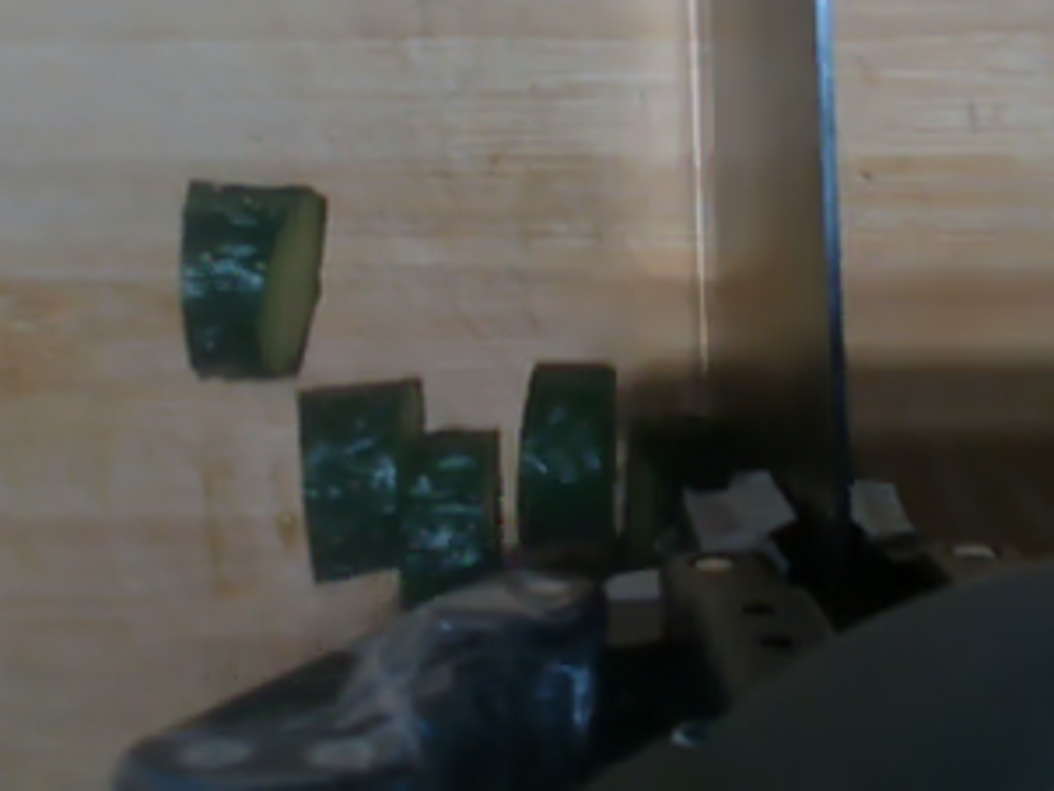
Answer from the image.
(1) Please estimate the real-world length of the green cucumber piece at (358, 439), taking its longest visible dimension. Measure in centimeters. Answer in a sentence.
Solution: The actual length of the green cucumber piece at (358, 439) is close to 2.8 cm.
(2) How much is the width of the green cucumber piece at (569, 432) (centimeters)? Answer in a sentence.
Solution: The estimated width of the green cucumber piece at (569, 432) is 1.5 cm.
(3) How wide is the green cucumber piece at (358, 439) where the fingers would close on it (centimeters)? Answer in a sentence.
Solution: The real width of the green cucumber piece at (358, 439) is roughly 1.5 cm.
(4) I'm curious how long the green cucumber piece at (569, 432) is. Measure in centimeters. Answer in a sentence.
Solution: Physically, the green cucumber piece at (569, 432) is about 2.8 cm in length.
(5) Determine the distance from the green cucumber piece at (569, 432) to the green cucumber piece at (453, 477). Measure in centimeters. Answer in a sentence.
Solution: From the green cucumber piece at (569, 432) to the green cucumber piece at (453, 477) it is 1.9 cm.
